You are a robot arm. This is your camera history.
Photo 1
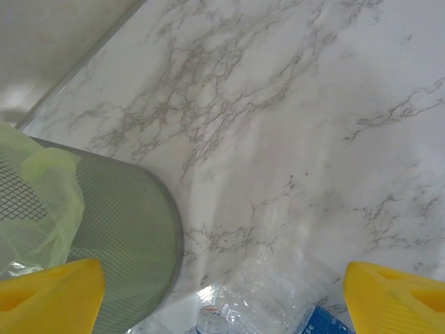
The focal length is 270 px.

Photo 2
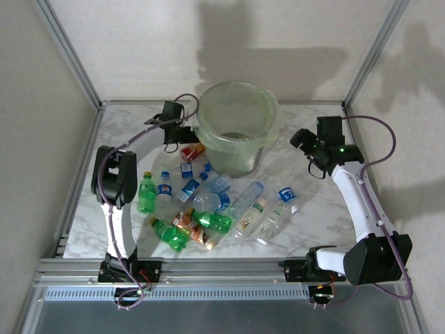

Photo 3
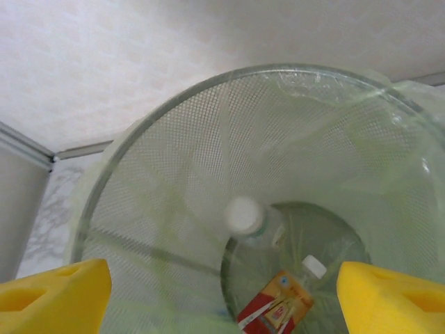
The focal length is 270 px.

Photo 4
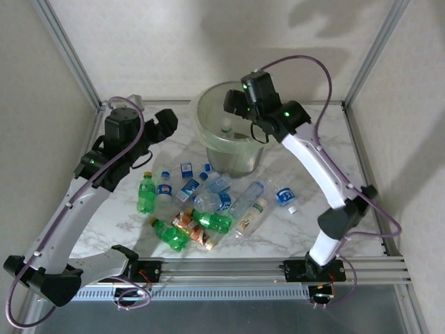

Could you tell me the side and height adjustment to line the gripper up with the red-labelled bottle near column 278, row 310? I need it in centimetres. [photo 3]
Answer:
6.9 cm right and 23.6 cm down.
